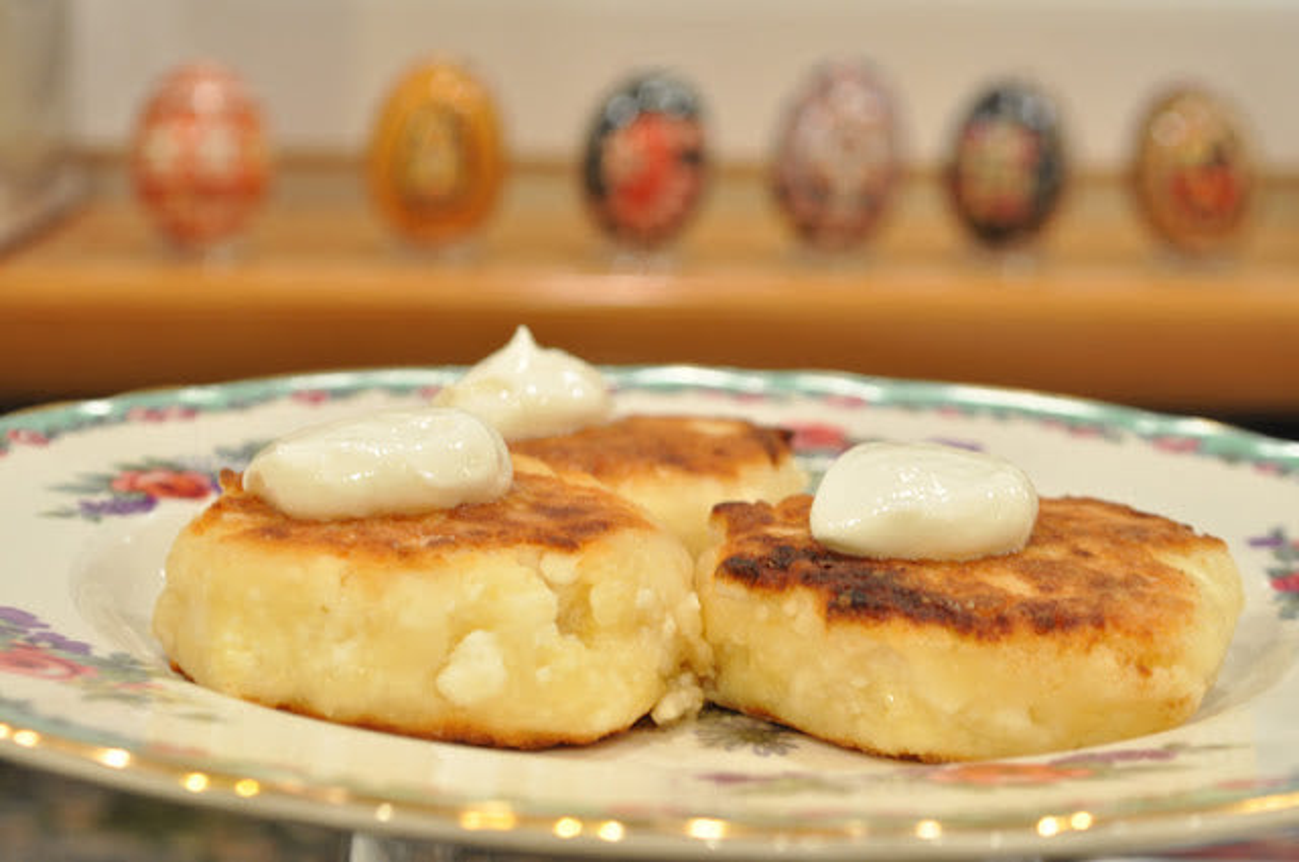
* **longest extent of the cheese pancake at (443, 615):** 85 millimeters.
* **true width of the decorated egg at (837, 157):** 38 millimeters.
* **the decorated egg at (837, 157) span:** 57 millimeters.
